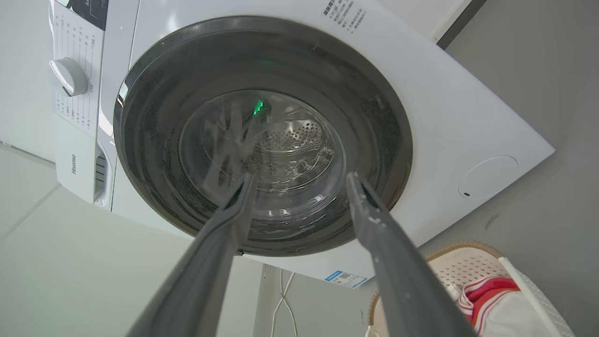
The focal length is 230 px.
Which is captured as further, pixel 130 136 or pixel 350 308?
pixel 350 308

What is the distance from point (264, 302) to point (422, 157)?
1338mm

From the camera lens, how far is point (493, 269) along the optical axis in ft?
1.355

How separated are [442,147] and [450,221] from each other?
0.230 meters

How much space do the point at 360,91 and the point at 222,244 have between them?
0.286 m

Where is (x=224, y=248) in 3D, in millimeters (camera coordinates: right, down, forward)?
(-25, 28, 79)

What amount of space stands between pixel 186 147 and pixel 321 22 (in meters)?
0.300

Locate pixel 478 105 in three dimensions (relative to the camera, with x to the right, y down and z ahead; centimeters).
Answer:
(28.7, -9.7, 35.7)

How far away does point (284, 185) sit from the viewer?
0.510 meters

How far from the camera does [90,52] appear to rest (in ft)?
1.077

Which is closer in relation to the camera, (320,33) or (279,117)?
(320,33)

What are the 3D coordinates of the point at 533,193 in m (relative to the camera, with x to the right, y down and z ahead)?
(0.477, 0.055, 0.446)

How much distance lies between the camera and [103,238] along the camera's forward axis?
1.140 meters

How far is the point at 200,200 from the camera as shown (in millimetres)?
479

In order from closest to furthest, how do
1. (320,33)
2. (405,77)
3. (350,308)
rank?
(320,33) < (405,77) < (350,308)

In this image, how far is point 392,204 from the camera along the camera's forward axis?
445 mm

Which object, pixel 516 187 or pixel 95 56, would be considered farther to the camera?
pixel 516 187

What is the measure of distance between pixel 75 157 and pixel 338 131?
51.1 centimetres

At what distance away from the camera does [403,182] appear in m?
0.405

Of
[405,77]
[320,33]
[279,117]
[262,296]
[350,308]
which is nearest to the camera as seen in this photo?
[320,33]

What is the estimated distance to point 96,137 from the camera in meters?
0.409

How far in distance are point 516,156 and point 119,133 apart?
70.4 centimetres

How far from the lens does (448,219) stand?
1.732 ft
